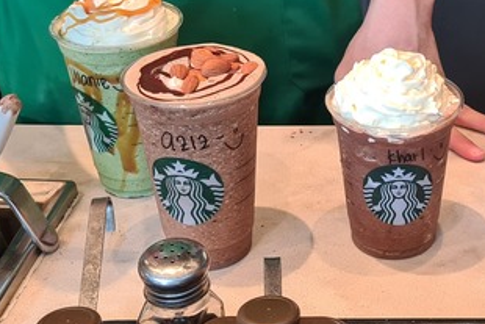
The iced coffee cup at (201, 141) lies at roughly 75.1 cm from the camera.
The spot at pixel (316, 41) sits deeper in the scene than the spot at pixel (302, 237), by 22.7 cm.
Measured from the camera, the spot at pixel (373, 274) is 78.9 cm away.
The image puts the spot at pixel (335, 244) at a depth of 81.7 cm.
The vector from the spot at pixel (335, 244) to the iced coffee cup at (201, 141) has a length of 13.6 cm.
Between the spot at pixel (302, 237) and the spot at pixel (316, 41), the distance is 27.0 cm.
